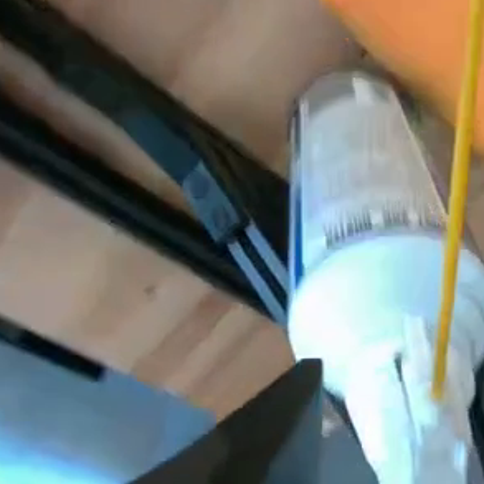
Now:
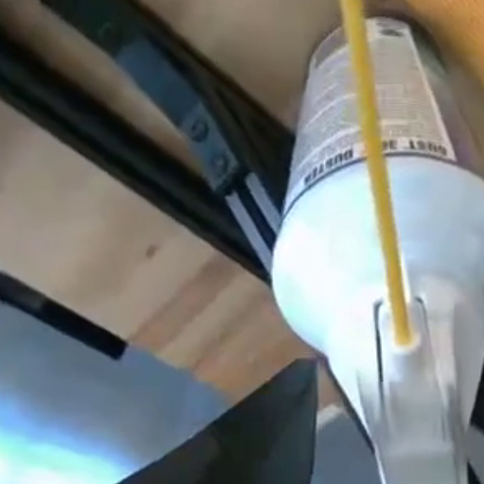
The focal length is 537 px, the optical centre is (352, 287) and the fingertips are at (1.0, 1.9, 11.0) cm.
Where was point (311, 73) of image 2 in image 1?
[303, 130]
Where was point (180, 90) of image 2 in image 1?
[181, 151]
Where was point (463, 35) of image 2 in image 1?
[433, 87]
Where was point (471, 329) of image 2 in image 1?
[462, 371]
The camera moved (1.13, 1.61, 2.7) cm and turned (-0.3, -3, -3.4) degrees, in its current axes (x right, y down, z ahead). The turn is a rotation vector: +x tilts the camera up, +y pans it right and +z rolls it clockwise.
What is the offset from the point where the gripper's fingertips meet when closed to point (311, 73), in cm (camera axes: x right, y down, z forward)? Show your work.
Match in image 1: (303, 130)
Lens distortion: small
With the camera's turn undone = (303, 130) rotated by (0.3, 3, 3.4) degrees = (341, 126)
Disparity in y = 126 - 73 = 53 px
Pixels from centre = 126 - 287 = -161 px
Depth = (focal length × move down - pixels from centre × move ahead) / disparity = (537 × 1.61 - (-161) × 2.7) / 53 = (864.57 - (-434.7)) / 53 = 1299.27 / 53 = 24.5 cm
Right of the camera = (x - centre x) × depth / focal length = (311 - 352) × 24.5 / 537 = -1.9 cm
Down from the camera = (y - centre y) × depth / focal length = (73 - 287) × 24.5 / 537 = -9.8 cm
Offset = (right, down, depth) - fingertips = (-1.9, -9.8, 24.5) - (1.0, 1.9, 11.0) = (-2.9, -11.7, 13.5) cm
If I closed now, would that point be between the fingertips? no
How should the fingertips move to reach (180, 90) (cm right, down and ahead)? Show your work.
Match in image 1: (181, 151)
Lens distortion: small
With the camera's turn undone = (181, 151) rotated by (0.3, 3, 3.4) degrees = (220, 141)
Disparity in y = 141 - 90 = 51 px
Pixels from centre = 141 - 287 = -146 px
Depth = (focal length × move down - pixels from centre × move ahead) / disparity = (537 × 1.61 - (-146) × 2.7) / 51 = (864.57 - (-394.2)) / 51 = 1258.77 / 51 = 24.7 cm
Right of the camera = (x - centre x) × depth / focal length = (180 - 352) × 24.7 / 537 = -7.9 cm
Down from the camera = (y - centre y) × depth / focal length = (90 - 287) × 24.7 / 537 = -9.1 cm
Offset = (right, down, depth) - fingertips = (-7.9, -9.1, 24.7) - (1.0, 1.9, 11.0) = (-8.9, -11.0, 13.7) cm
If I closed now, would that point be between the fingertips? no
